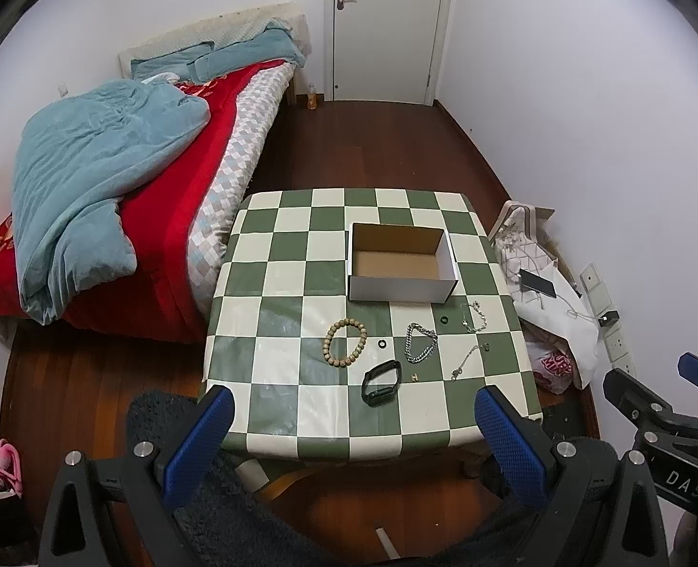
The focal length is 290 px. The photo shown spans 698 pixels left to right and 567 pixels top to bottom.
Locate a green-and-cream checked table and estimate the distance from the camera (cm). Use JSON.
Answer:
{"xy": [303, 407], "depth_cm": 40.3}

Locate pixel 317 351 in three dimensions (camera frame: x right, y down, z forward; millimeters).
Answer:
(-51, 109, 457)

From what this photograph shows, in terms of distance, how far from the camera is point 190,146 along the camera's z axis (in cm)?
75.9

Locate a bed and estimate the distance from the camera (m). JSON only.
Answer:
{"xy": [161, 179], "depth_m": 0.651}

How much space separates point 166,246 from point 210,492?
0.480m

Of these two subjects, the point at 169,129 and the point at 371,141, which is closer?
the point at 169,129

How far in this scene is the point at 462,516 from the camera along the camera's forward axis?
0.608 meters

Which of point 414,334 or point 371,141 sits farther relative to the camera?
point 371,141

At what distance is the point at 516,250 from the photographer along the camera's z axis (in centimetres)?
92.9

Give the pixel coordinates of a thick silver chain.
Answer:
(421, 343)

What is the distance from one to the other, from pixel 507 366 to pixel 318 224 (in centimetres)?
47.4

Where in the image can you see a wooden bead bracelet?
(345, 343)

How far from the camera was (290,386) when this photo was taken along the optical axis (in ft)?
1.385

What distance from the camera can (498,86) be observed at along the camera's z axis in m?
1.204

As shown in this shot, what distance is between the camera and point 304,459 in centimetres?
37.1

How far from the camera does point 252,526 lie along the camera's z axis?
250 millimetres

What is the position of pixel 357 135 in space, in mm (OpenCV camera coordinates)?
(50, -980, 1756)

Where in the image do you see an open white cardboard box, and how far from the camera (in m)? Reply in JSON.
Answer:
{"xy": [401, 288], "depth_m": 0.481}

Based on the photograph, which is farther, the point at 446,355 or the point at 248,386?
the point at 446,355

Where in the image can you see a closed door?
(389,36)

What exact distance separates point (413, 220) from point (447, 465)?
0.699m

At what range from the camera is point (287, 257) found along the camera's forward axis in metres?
0.568

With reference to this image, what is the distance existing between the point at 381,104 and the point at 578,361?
2.319 metres
